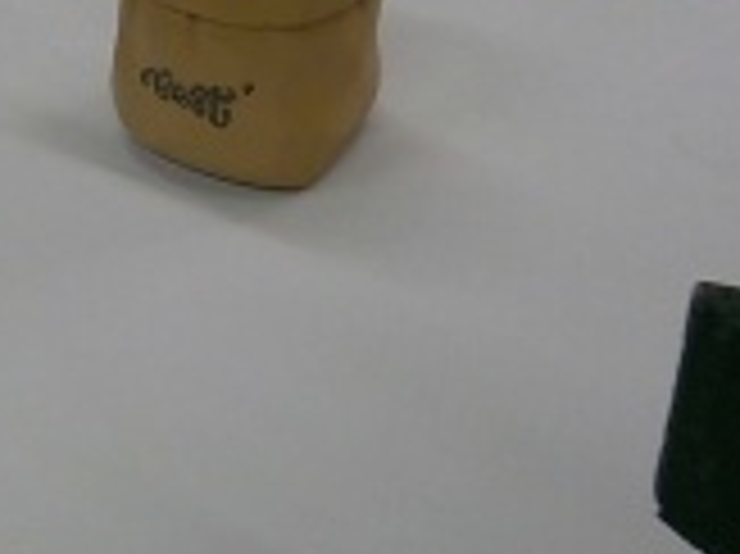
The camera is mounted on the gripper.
The cup @ column 247, row 47 sits 26.9 cm from the camera.
Of the point at column 83, row 479 and the point at column 569, row 265, the more remote from the camera is the point at column 569, row 265.
The straight-line distance between the cup @ column 247, row 47 and the point at column 83, row 479 is 12.4 cm.
In camera coordinates, the point at column 633, row 252 has a depth of 29.8 cm.
Between the point at column 52, row 288 and the point at column 633, row 252, the distance is 16.3 cm.
Between the point at column 52, row 288 and the point at column 401, row 519, the object deeper in the scene is the point at column 52, row 288.
The vector from the point at column 569, row 265 to the point at column 238, row 252 has a length of 9.1 cm.
